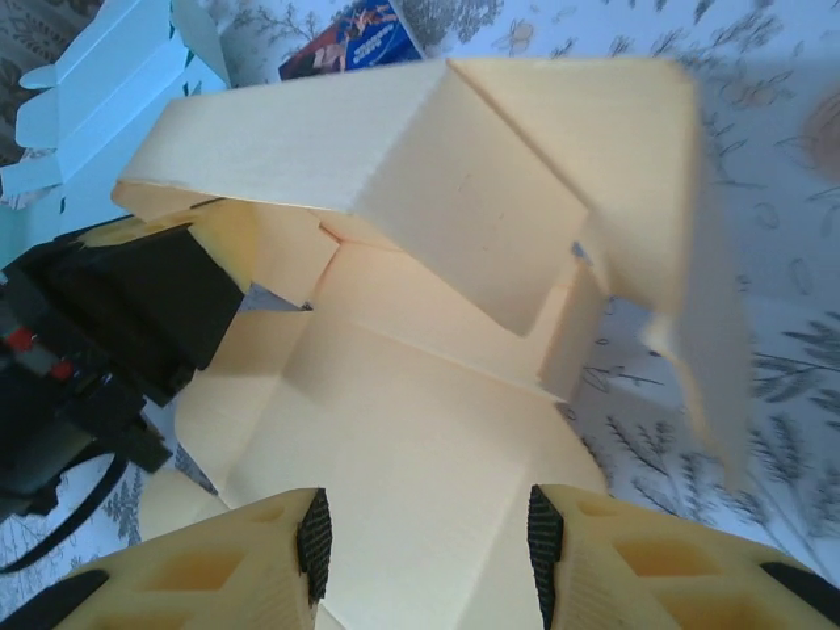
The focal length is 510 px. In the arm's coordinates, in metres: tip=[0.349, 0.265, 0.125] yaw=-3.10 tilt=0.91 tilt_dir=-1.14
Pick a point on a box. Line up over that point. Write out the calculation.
Box: pixel (420, 394)
Spot straight below the gripper: (559, 512)
Gap right in the picture ≈ -0.053 m
Gap up in the picture ≈ 0.048 m
Picture right, in the arm's axes = (cos(yaw), sin(yaw)) = (cos(-3.10), sin(-3.10)) = (-0.999, -0.042)
Picture up, in the arm's axes = (-sin(yaw), cos(yaw)) = (0.042, -0.999)
Move = gap right × picture right + gap up × picture up = -0.053 × (-0.999, -0.042) + 0.048 × (0.042, -0.999) = (0.055, -0.046) m
Target = tip + move = (0.349, 0.265) + (0.055, -0.046) = (0.404, 0.219) m
Length of the move = √(0.055² + (-0.046)²) = 0.072 m
Lined up before moving (within 0.02 m)? 0.072 ≥ 0.02, so no
